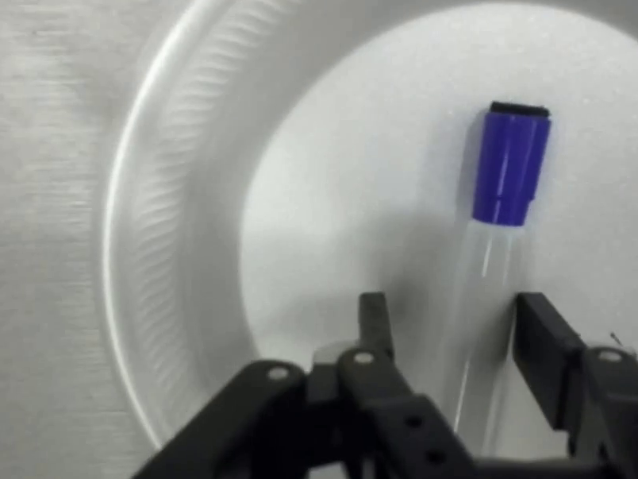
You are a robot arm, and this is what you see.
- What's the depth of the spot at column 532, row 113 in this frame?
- 16.5 cm
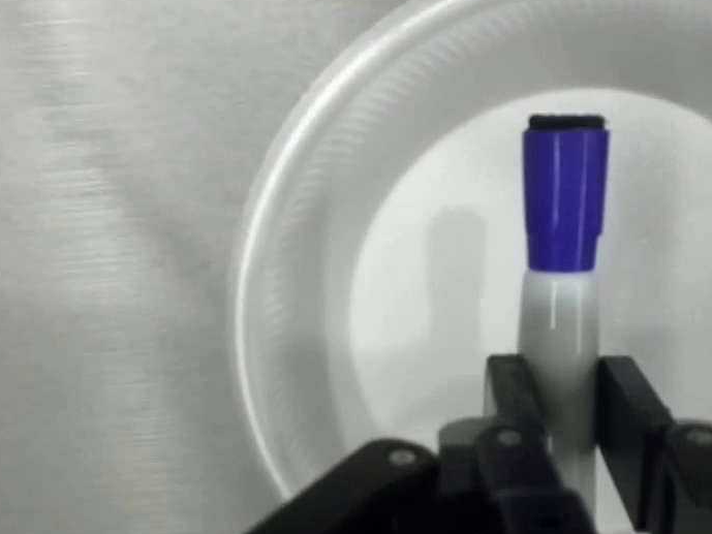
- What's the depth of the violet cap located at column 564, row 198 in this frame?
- 15.7 cm
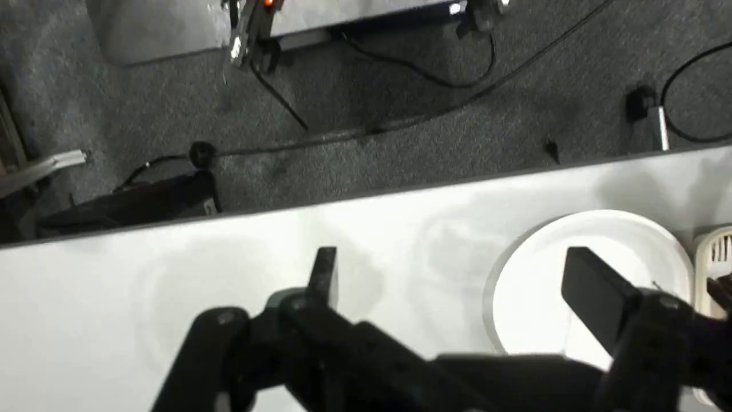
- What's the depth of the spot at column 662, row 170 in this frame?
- 46.5 cm
